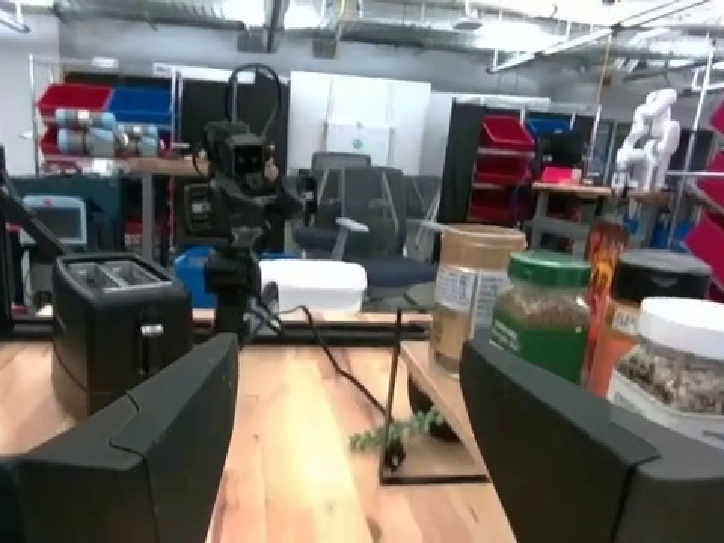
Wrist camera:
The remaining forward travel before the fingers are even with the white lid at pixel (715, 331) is 2.2 inches.
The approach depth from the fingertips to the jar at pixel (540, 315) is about 5.9 inches.
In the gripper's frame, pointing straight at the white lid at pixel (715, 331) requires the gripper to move down.
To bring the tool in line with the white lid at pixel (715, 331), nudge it right.
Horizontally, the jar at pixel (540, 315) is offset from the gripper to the right.
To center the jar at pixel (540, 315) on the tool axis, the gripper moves 4.7 inches right and 2.4 inches down.
